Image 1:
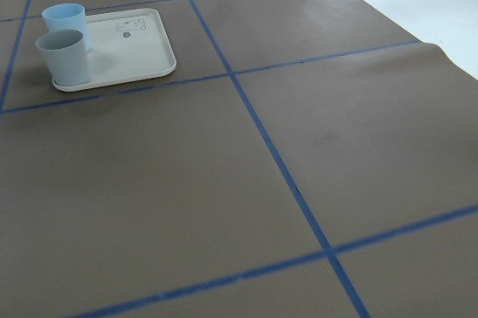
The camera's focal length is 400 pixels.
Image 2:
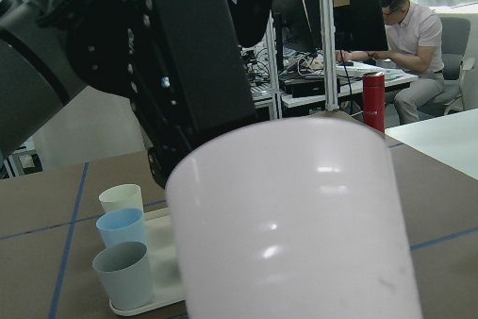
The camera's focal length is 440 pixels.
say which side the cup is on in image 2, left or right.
left
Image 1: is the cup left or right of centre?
left
